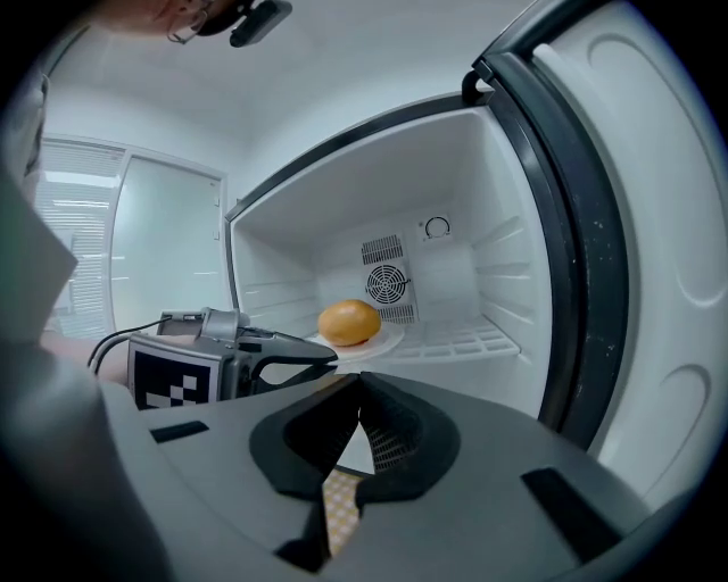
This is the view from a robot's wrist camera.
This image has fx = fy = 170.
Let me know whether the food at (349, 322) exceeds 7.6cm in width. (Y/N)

N

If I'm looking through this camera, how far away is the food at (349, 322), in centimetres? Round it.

22cm

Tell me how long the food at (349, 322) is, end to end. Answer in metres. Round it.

0.09m

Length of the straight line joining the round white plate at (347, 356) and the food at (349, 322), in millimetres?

44mm

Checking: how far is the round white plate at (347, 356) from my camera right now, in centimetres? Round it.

21cm

